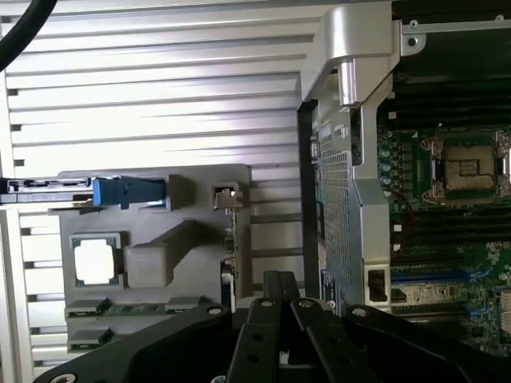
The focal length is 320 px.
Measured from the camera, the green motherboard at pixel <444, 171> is thirty-three centimetres away.
